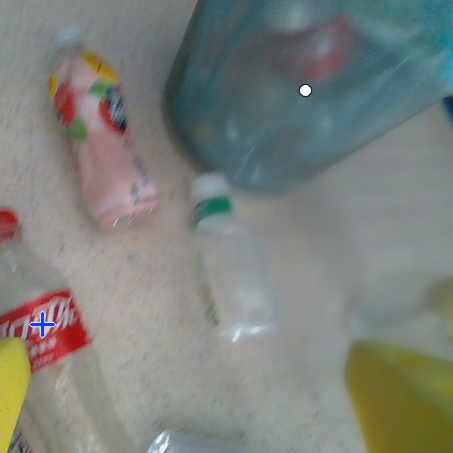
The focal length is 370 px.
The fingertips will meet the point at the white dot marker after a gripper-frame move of four inches right, one inch up and nine inches forward.
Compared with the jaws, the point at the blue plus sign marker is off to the left.
